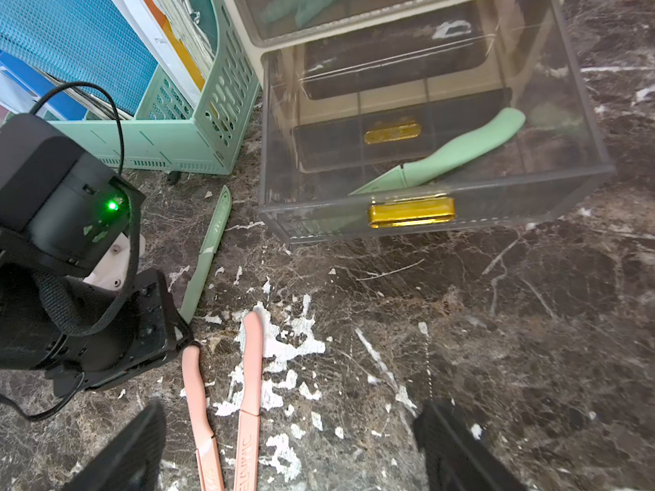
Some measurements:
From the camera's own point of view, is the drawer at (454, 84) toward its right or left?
right
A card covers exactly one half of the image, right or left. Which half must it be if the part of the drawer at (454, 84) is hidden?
right
